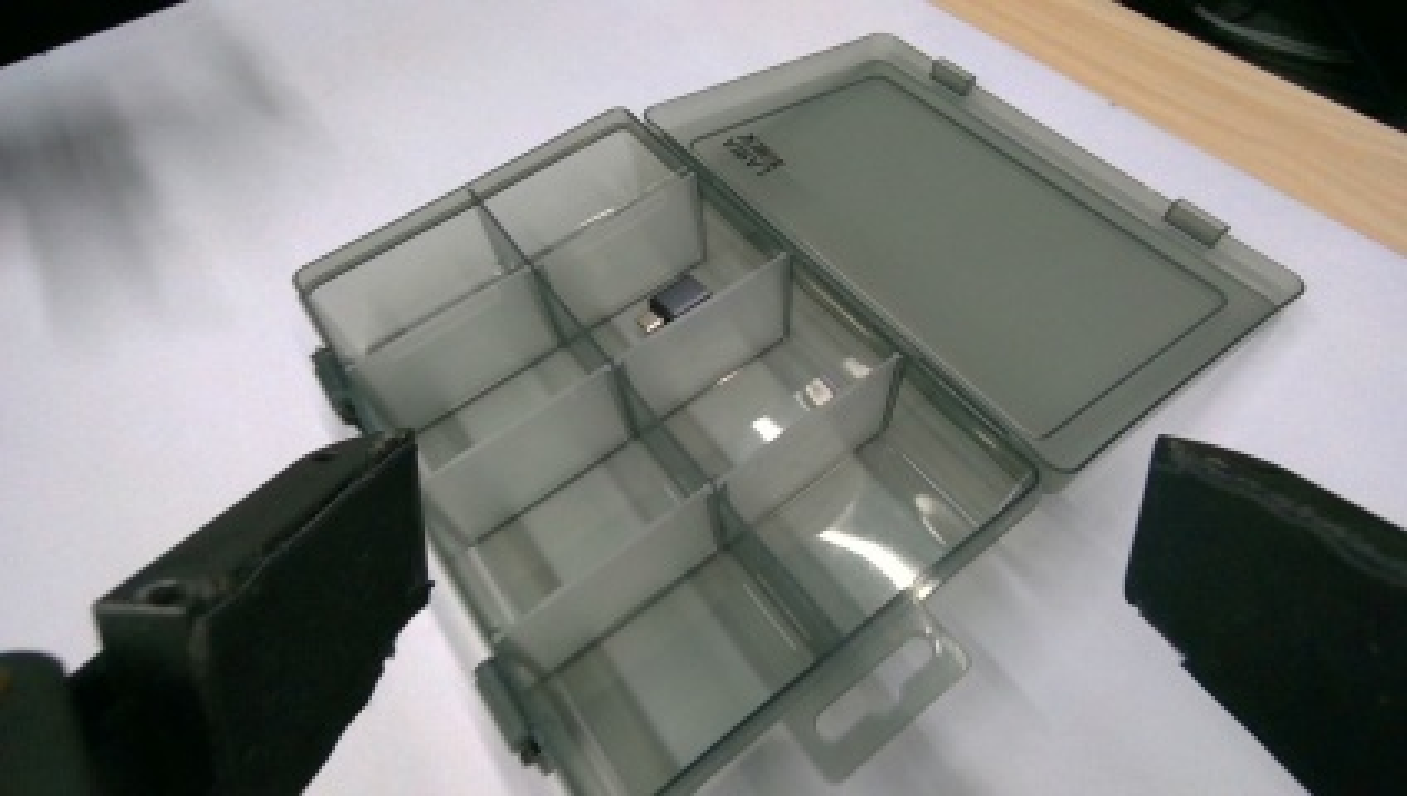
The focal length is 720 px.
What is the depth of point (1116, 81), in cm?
31.4
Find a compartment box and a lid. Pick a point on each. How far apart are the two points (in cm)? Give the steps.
Compartment box: at (648, 459), depth ≈ 23.2 cm
Lid: at (1066, 290), depth ≈ 24.8 cm
Difference across the image ≈ 15.4 cm
Depth difference = 24.8 - 23.2 = 1.6 cm
Total distance = √(difference across the image² + depth difference²) = √(15.4² + 1.6²) = 15.5 cm
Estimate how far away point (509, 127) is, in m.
0.33
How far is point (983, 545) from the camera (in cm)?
17.3
